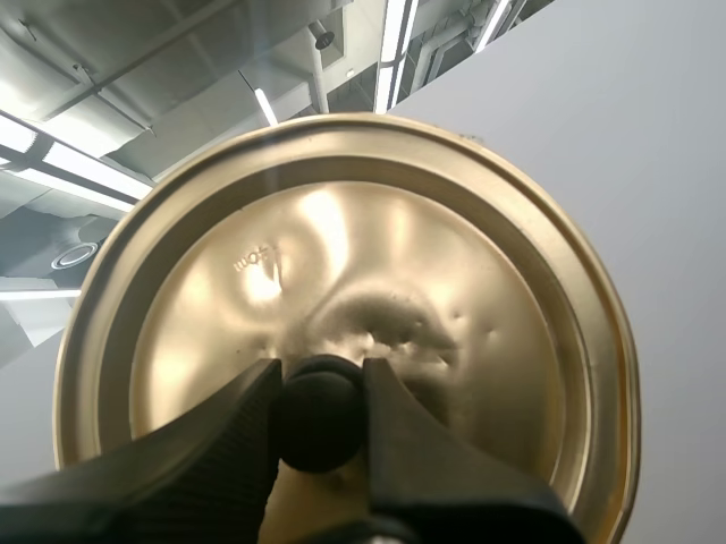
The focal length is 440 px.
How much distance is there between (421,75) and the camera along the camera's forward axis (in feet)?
8.686

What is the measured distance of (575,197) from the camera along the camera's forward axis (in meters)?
0.445

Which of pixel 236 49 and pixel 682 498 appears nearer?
pixel 682 498

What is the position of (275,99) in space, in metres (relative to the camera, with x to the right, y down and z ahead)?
(-0.443, -0.792, 2.028)

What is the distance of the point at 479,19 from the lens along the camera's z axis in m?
2.377

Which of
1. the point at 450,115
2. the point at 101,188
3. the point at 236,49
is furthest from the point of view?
the point at 236,49

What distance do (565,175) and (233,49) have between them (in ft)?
5.093

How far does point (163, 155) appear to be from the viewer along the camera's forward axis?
2033mm

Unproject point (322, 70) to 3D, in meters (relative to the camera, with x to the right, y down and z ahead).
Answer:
(-0.223, -0.923, 2.025)

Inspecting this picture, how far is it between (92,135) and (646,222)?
6.262 ft

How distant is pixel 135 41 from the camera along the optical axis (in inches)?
55.68

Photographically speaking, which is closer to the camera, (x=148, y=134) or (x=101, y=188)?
(x=101, y=188)

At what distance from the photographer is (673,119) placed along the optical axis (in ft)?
1.509

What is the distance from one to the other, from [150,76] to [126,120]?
244 millimetres

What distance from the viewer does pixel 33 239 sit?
5.911 feet

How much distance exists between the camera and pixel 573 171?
0.453 metres

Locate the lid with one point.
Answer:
(374, 261)

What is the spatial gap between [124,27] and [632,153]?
151.1 centimetres
